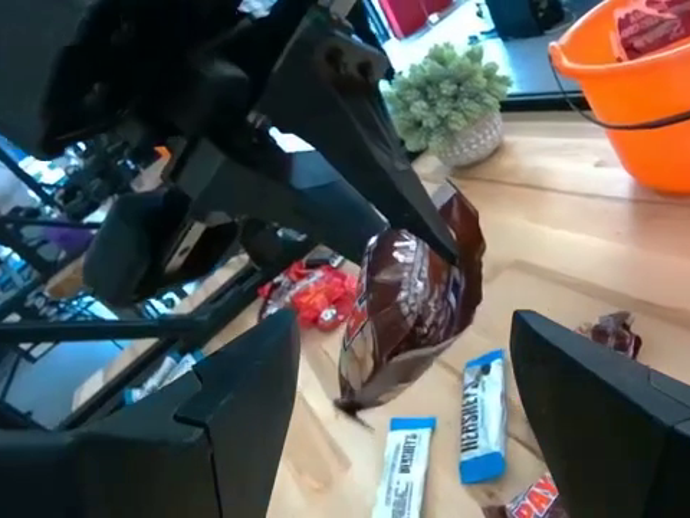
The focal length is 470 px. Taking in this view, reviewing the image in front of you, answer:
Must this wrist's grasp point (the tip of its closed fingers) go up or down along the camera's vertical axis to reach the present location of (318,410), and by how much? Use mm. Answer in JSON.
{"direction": "down", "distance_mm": 114}

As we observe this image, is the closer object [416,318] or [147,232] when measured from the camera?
[416,318]

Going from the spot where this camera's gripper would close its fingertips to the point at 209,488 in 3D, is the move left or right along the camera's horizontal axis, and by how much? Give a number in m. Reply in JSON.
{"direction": "left", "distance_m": 0.034}

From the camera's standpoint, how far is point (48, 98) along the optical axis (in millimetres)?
108

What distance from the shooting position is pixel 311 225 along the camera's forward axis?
0.154m

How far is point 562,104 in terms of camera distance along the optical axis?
0.556 metres

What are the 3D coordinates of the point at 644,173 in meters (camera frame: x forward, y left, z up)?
(0.355, -0.238, 0.068)

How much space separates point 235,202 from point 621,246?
32.2 cm

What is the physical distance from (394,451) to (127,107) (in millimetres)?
267

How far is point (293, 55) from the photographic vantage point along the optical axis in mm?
126

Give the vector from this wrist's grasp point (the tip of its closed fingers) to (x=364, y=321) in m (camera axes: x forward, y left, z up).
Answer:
(0.007, 0.012, 0.002)

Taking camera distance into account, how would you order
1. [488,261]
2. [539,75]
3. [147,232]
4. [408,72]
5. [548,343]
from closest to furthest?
[548,343]
[147,232]
[488,261]
[408,72]
[539,75]

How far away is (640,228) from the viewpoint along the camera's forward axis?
35.5 cm

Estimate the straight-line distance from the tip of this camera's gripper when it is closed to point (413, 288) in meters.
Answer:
0.014

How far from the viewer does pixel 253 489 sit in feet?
0.248

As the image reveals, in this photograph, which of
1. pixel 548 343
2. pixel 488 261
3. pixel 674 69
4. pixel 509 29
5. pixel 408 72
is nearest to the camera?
pixel 548 343

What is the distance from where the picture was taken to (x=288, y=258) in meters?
0.646

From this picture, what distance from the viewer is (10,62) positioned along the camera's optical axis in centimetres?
10.4

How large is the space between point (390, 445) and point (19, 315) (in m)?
1.652

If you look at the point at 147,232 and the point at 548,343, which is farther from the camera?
the point at 147,232

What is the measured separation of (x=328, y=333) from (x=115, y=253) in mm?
333

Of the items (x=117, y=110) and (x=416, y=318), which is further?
(x=117, y=110)

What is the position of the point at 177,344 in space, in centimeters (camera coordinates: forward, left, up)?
(61.5, 21.4, -11.0)

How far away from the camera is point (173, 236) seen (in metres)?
0.176

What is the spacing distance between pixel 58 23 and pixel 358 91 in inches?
3.25

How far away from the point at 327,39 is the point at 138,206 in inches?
3.56

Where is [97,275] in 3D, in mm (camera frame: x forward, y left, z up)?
(176, 90, -6)
